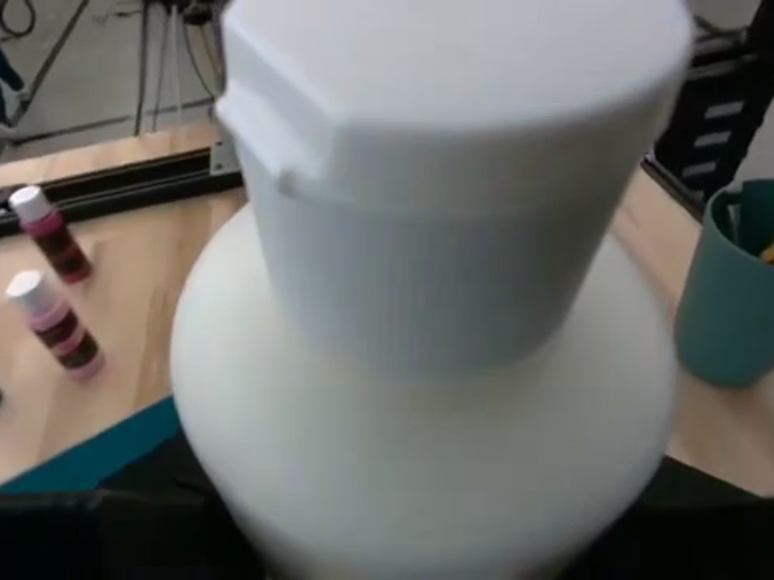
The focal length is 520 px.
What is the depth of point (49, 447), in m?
0.397
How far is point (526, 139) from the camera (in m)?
0.030
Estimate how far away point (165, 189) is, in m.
0.598
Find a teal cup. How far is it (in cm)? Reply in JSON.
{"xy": [755, 306], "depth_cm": 29.0}
